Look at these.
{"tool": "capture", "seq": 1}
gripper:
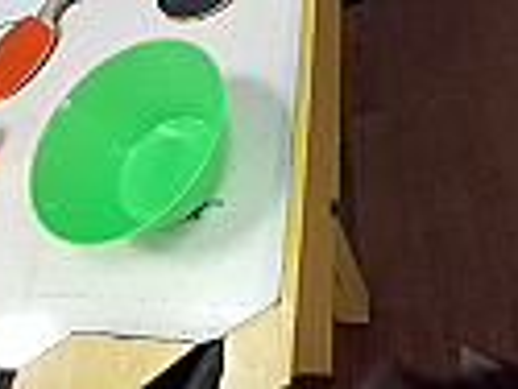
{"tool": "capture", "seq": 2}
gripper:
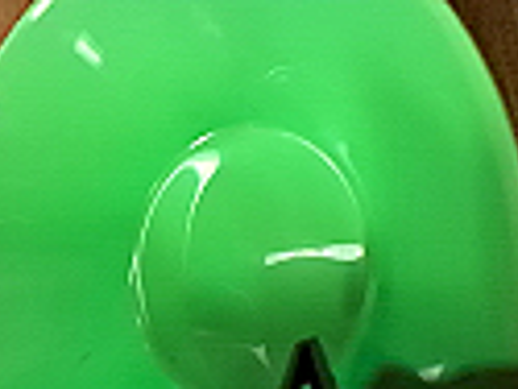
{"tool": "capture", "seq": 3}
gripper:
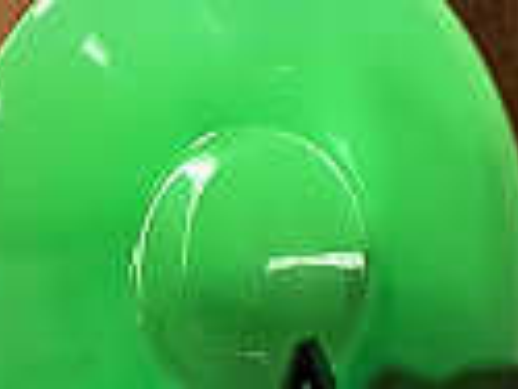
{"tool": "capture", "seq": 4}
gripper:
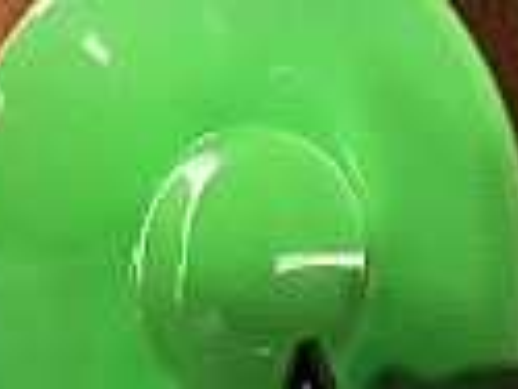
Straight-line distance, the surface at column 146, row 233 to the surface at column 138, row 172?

3.4 cm

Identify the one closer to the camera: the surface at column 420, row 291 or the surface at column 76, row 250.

the surface at column 420, row 291

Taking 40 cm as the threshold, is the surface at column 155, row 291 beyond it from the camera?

no

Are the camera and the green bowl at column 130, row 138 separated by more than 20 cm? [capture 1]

yes

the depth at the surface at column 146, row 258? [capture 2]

21.2 cm

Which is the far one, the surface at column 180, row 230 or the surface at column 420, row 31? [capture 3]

the surface at column 180, row 230

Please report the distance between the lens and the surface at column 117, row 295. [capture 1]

35.7 cm

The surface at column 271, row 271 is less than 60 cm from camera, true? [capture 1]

yes

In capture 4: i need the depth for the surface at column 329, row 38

10.6 cm

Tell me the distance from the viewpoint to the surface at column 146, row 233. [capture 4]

21.0 cm

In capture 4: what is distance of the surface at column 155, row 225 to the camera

20.9 cm

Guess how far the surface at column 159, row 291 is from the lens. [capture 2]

20.8 cm

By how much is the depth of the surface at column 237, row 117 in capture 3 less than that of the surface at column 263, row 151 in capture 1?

16.3 cm

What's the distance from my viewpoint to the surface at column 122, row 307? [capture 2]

20.7 cm

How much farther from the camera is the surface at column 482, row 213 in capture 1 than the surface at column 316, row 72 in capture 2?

81.3 cm

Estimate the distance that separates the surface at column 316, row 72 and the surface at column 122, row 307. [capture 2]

15.9 cm

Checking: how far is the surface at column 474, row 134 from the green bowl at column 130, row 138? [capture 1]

98.3 cm

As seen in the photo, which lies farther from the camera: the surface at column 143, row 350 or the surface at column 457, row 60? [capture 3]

the surface at column 143, row 350

